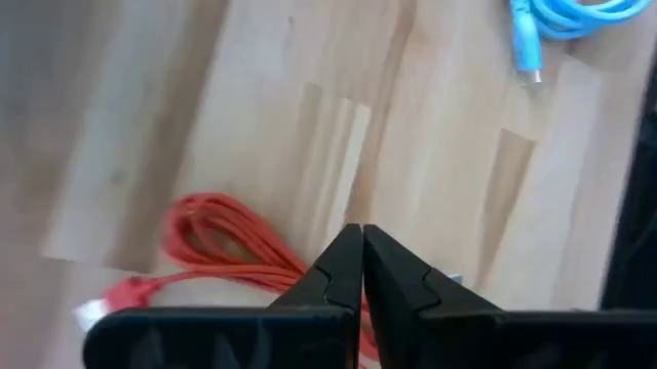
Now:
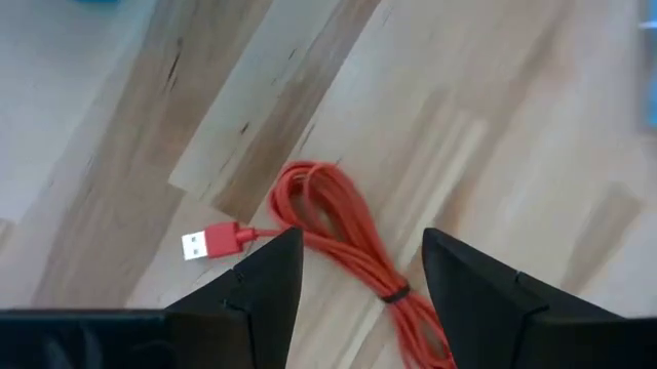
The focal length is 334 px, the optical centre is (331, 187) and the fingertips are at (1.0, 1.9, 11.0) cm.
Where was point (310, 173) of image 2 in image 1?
[198, 208]
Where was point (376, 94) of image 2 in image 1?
[251, 104]
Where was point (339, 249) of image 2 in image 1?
[253, 272]
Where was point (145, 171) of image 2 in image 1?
[15, 251]
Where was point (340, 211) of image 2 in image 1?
[243, 235]
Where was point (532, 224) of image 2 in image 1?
[440, 192]
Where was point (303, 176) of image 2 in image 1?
[194, 211]
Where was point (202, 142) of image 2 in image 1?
[73, 205]
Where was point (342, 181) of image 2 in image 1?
[237, 206]
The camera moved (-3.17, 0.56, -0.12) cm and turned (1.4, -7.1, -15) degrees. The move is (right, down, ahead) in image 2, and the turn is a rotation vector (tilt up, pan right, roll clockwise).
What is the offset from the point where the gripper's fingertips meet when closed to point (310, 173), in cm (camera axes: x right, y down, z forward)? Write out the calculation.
Match in image 1: (198, 208)
Lens distortion: small
With the camera's turn undone = (198, 208) rotated by (-1.4, 7.1, 15) degrees = (242, 187)
Disparity in x = 242 - 310 = -68 px
Pixels from centre = 242 - 331 = -89 px
Depth = (focal length · move right - pixels from centre · move ahead) / disparity = (334 · (-3.17) - (-89) · (-0.12)) / (-68) = (-1058.78 - 10.68) / (-68) = -1069.46 / (-68) = 15.7 cm
Right of the camera = (x - centre x) · depth / focal length = (310 - 331) · 15.7 / 334 = -1.0 cm
Down from the camera = (y - centre y) · depth / focal length = (173 - 187) · 15.7 / 334 = -0.7 cm
From the fingertips = (right, down, depth) - fingertips = (-1.0, -0.7, 15.7) - (1.0, 1.9, 11.0) = (-2.0, -2.6, 4.7) cm
Between the fingers? no
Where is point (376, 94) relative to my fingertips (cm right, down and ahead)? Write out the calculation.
Match in image 1: (251, 104)
Lens distortion: small
With the camera's turn undone = (251, 104) rotated by (-1.4, 7.1, 15) degrees = (316, 102)
Disparity in x = 316 - 376 = -60 px
Pixels from centre = 316 - 331 = -15 px
Depth = (focal length · move right - pixels from centre · move ahead) / disparity = (334 · (-3.17) - (-15) · (-0.12)) / (-60) = (-1058.78 - 1.8) / (-60) = -1060.58 / (-60) = 17.7 cm
Right of the camera = (x - centre x) · depth / focal length = (376 - 331) · 17.7 / 334 = 2.4 cm
Down from the camera = (y - centre y) · depth / focal length = (94 - 187) · 17.7 / 334 = -4.9 cm
From the fingertips = (right, down, depth) - fingertips = (2.4, -4.9, 17.7) - (1.0, 1.9, 11.0) = (1.4, -6.8, 6.7) cm
Between the fingers? no
